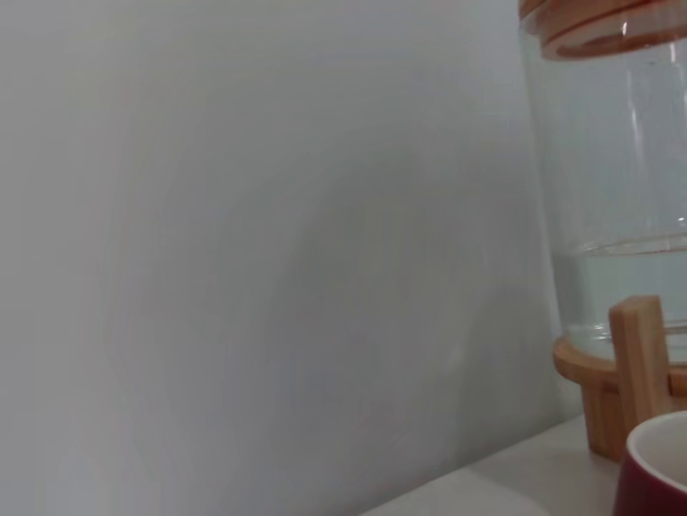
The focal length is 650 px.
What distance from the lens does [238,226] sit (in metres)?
0.418

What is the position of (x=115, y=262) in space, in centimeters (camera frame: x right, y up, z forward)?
(-12.8, -0.1, 38.2)

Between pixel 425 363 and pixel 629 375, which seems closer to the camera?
pixel 629 375

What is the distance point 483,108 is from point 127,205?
0.286m

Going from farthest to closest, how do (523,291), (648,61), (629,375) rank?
(523,291) > (648,61) > (629,375)

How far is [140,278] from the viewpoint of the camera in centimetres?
38.8

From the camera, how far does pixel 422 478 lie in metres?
0.486

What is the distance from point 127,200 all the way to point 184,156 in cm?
4.4

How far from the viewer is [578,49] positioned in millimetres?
367

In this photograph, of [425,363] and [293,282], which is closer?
[293,282]

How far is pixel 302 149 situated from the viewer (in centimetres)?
44.0

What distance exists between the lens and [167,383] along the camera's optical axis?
39.6 centimetres

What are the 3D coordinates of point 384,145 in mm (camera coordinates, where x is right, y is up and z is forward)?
(35, 83, 472)

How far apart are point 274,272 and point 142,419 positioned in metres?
0.121

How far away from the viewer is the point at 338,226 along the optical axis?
1.488 ft

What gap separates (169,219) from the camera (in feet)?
1.301

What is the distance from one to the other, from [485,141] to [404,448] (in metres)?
0.245
